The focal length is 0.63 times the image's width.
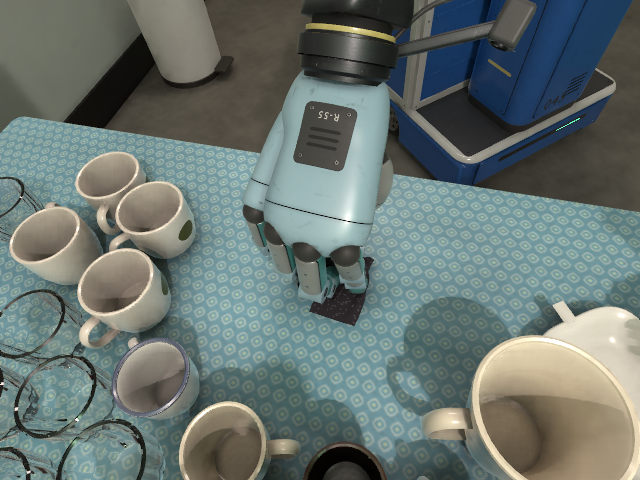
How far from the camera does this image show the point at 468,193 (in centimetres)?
42.1

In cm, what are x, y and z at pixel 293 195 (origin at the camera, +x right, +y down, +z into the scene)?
(-1.7, -2.8, 25.8)

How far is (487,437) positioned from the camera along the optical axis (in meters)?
0.215

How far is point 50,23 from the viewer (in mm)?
1210

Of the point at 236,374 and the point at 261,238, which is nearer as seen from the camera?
the point at 261,238

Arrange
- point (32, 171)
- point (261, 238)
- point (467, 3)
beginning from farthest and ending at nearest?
point (467, 3) → point (32, 171) → point (261, 238)

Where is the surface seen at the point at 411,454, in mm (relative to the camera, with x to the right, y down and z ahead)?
(67, 156, 297)

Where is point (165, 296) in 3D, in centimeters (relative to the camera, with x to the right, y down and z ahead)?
(-13.4, 4.9, 35.4)

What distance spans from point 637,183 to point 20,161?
1440mm

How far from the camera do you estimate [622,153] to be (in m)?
1.229

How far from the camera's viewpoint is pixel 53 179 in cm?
47.8

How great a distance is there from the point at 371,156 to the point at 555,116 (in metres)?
1.058

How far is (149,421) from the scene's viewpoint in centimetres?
32.4

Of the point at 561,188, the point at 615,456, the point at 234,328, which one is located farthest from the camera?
the point at 561,188

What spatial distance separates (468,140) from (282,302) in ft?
2.841

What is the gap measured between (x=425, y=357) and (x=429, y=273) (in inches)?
3.09

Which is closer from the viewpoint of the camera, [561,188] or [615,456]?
[615,456]

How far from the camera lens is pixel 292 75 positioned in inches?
61.34

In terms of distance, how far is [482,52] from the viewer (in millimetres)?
1006

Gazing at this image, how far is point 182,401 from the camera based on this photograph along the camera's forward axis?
290 mm

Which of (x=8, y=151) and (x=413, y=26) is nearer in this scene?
(x=8, y=151)

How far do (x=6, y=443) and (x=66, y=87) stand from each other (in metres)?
1.304

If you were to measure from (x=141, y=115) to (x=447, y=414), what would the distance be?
5.122 feet
